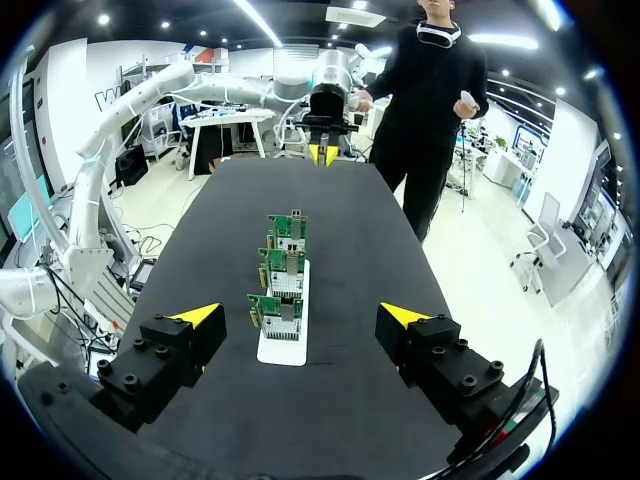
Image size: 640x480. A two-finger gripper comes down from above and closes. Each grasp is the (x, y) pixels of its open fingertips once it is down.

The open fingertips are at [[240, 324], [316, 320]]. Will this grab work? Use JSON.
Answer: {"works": false, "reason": "slips"}

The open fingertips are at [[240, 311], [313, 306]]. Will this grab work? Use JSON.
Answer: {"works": true}

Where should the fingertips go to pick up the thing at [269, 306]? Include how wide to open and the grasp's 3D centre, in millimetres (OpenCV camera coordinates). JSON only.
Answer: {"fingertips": [[243, 309], [311, 311]], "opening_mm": 83, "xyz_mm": [-38, 92, 239]}

